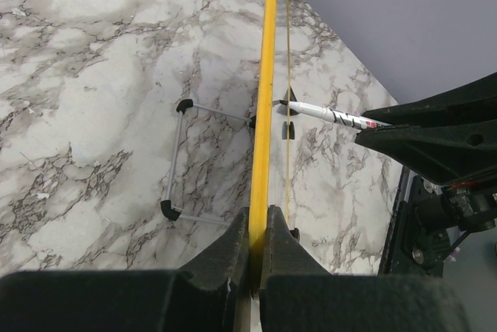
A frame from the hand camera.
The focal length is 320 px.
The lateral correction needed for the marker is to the right.
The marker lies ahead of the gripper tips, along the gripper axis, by 100 millimetres.
